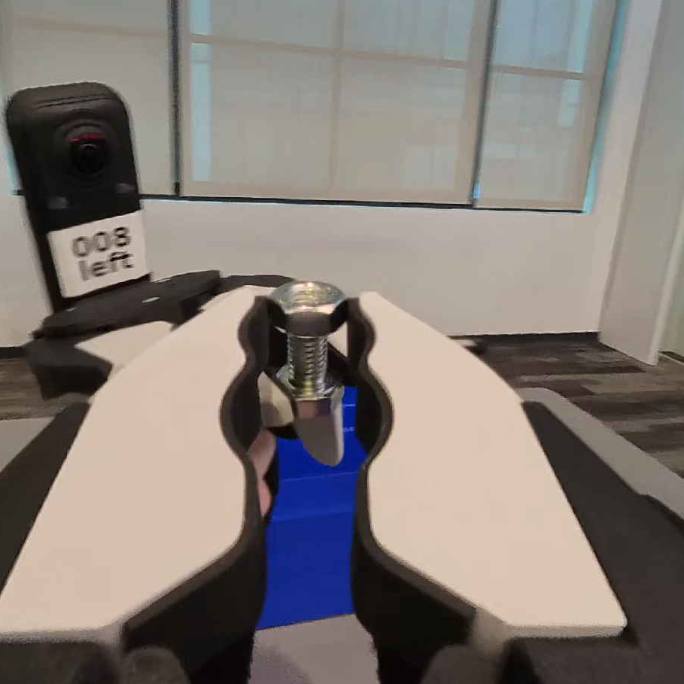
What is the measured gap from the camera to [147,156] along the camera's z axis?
8.959 feet

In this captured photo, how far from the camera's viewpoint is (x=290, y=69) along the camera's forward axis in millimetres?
2809

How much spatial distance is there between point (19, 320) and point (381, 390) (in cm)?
301.1

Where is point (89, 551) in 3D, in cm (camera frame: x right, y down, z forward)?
(-3.0, 2.5, 7.1)

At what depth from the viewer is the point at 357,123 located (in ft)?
9.775

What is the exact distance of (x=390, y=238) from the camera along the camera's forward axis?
10.313ft

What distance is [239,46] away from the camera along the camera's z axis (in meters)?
2.712

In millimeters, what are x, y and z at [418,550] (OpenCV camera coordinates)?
(9, 24, 73)

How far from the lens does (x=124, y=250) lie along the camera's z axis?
0.253 metres

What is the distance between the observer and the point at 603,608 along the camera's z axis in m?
0.067

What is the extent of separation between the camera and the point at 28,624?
6.3 cm

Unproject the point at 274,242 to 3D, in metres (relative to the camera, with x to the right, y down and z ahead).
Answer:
(-0.341, -0.497, 2.968)

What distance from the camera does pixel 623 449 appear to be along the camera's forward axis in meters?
0.748
